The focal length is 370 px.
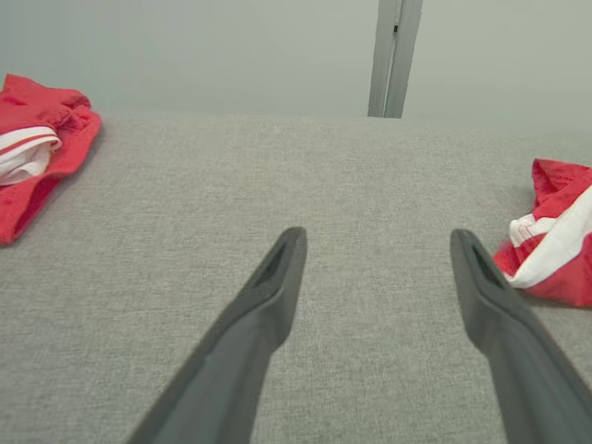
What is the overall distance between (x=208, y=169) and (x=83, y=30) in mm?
521

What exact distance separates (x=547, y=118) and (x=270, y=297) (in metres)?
0.895

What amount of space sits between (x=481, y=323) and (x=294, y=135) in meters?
0.328

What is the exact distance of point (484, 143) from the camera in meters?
0.375

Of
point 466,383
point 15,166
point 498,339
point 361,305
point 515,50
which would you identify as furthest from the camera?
point 515,50

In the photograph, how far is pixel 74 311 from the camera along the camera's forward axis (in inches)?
8.51

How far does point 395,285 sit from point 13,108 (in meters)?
0.377

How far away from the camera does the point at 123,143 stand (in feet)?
1.184

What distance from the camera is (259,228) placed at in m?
0.260

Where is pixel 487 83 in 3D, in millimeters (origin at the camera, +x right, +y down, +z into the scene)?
(390, -287, 688)

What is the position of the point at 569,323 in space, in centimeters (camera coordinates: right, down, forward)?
(16.3, 6.2, 19.2)

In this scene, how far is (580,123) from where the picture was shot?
732mm

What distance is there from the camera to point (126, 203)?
0.939ft

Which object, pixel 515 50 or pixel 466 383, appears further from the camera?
pixel 515 50

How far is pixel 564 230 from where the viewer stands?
185 millimetres

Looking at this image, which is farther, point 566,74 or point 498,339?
point 566,74

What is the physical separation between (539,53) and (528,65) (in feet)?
0.097

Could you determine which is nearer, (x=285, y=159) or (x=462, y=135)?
(x=285, y=159)

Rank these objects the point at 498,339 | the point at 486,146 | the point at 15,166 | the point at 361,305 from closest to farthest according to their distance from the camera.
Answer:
the point at 498,339
the point at 361,305
the point at 15,166
the point at 486,146

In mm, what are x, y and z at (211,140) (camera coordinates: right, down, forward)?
(-78, -78, 367)

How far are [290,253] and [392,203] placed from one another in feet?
0.661

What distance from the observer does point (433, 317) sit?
200 millimetres

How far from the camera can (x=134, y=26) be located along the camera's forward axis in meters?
0.658
